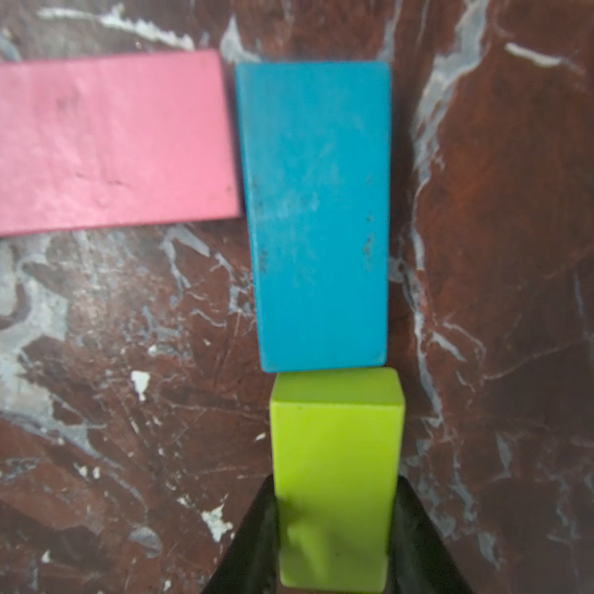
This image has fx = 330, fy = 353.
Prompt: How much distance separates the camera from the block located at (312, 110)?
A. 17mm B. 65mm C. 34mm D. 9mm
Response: B

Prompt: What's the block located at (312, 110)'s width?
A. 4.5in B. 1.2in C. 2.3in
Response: B

